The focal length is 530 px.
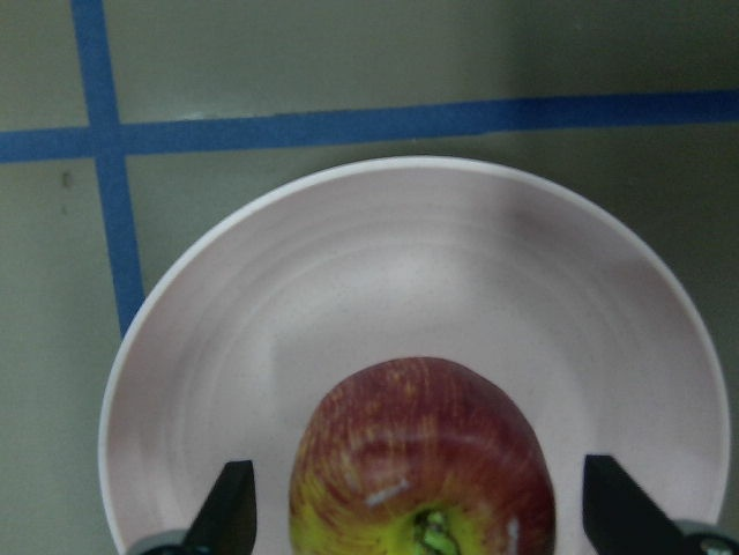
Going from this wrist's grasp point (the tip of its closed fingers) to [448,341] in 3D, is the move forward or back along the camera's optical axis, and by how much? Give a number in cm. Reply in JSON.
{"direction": "forward", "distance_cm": 2.4}

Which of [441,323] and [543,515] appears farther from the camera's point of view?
[441,323]

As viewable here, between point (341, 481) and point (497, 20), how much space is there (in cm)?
14.2

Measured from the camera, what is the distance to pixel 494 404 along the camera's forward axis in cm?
14.0

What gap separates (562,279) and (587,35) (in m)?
0.077

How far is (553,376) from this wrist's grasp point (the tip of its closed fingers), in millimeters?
62

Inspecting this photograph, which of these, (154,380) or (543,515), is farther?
(154,380)

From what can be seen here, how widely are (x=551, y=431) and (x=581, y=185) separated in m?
0.087

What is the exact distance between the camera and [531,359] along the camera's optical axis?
7.31 inches

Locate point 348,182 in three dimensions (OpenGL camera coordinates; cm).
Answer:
(-0.8, 2.7, -15.3)

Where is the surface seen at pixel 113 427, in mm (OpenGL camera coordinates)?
(-81, -47, -165)

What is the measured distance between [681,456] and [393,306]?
10.7 cm

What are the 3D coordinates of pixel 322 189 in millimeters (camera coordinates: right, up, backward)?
(-15, 25, -153)

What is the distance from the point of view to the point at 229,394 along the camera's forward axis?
0.611 ft

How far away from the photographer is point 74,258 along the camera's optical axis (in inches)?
7.15

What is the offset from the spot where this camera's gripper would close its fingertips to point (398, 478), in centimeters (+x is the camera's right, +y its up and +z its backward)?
(-0.6, 1.3, 3.9)

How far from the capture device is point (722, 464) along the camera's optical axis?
169mm

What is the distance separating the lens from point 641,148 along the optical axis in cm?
17.5

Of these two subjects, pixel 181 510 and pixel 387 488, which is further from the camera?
pixel 181 510

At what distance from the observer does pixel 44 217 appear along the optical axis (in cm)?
17.9

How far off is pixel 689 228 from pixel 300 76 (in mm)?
139

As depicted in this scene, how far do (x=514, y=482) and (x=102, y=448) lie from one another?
0.405 feet

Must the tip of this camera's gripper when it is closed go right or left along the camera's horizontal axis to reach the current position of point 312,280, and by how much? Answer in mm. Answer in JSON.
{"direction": "left", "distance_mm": 33}

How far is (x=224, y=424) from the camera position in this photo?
0.189m

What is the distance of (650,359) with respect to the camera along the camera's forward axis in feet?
0.568
